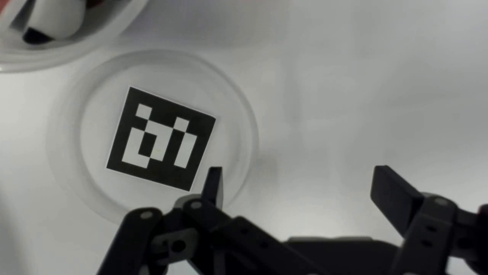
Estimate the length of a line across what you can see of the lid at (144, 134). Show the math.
Real span ~ 13.3 cm
Edge pixels: (46, 149), (254, 118)
Apparent span = sqrt((254 - 46)**2 + (149 - 118)**2) = 210 px
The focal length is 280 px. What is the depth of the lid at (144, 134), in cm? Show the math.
Depth = focal length * real span / apparent span = 280 * 13.3 / 210 = 17.7 cm
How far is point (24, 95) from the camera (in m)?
0.166
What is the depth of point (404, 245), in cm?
8.3
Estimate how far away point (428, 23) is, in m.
0.181
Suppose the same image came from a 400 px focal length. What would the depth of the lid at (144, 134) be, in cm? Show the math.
Depth = focal length * real span / apparent span = 400 * 13.3 / 210 = 25.3 cm
